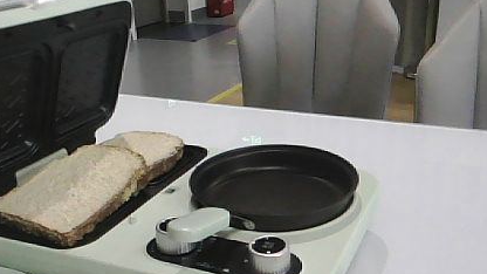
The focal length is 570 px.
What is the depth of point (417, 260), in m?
0.56
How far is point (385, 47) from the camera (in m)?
1.67
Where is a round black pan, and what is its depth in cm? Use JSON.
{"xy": [280, 187], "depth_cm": 58.4}
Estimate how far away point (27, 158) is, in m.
0.56
